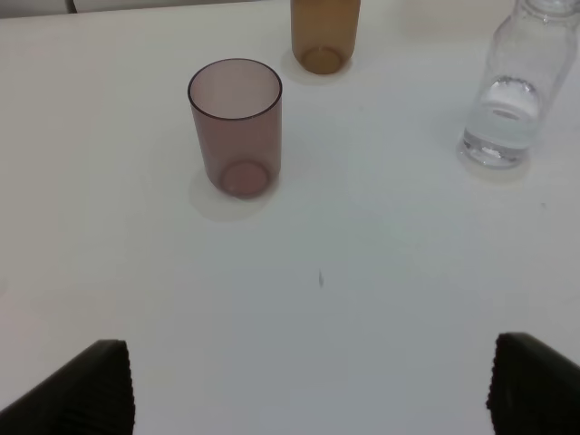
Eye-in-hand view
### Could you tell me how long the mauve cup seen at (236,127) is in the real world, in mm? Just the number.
104

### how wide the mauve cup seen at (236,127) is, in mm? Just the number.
61

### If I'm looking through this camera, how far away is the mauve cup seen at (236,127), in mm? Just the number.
376

